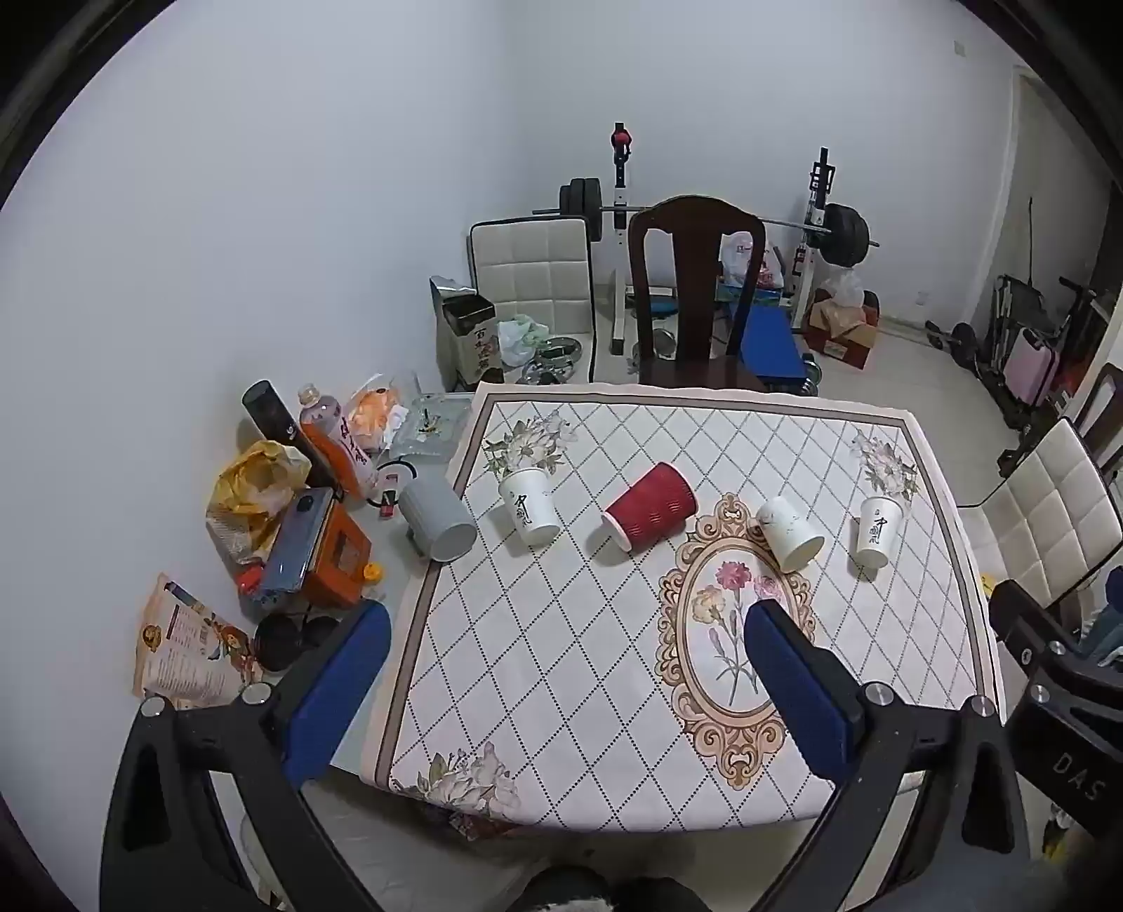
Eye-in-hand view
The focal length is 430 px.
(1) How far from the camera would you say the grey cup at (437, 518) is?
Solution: Somewhere near 53.3 cm.
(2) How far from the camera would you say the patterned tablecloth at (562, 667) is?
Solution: Somewhere near 47.2 cm.
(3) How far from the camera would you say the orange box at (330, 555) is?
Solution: Somewhere near 49.2 cm.
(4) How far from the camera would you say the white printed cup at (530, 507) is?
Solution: Somewhere near 55.5 cm.
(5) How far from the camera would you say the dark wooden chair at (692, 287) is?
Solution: Somewhere near 116.5 cm.
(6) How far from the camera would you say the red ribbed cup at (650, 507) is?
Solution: Somewhere near 52.8 cm.
